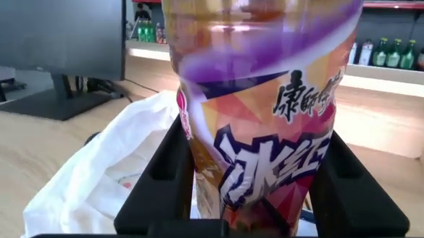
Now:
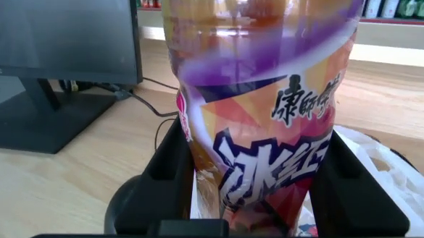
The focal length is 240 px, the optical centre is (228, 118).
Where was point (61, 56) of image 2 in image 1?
[78, 61]
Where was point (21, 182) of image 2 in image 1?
[39, 131]
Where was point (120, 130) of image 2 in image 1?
[107, 113]
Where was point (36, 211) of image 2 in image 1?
[44, 143]
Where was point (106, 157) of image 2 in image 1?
[93, 124]
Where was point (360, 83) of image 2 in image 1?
hidden
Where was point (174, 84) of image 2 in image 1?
[152, 90]
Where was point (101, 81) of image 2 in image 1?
[98, 77]
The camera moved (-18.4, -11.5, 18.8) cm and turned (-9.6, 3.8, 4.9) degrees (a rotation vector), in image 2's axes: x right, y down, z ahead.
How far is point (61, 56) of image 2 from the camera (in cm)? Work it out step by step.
In image 1: (78, 61)
Lens distortion: small
Corrected for the turn = (78, 61) rotated by (9.6, -3.8, -4.9) degrees = (39, 28)
Parallax in y = 28 - 56 = -28 px
Pixels from centre = 28 - 118 = -90 px
Depth = (focal length * move down - pixels from centre * move ahead) / parallax = (240 * (-11.5) - (-90) * 18.8) / (-28) = (-2760 - (-1692)) / (-28) = -1068 / (-28) = 38.1 cm
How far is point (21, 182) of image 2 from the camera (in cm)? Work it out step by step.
In image 1: (39, 131)
Lens distortion: small
Corrected for the turn = (39, 131) rotated by (9.6, -3.8, -4.9) degrees = (12, 108)
Parallax in y = 108 - 182 = -74 px
Pixels from centre = 108 - 118 = -10 px
Depth = (focal length * move down - pixels from centre * move ahead) / parallax = (240 * (-11.5) - (-10) * 18.8) / (-74) = (-2760 - (-188)) / (-74) = -2572 / (-74) = 34.8 cm
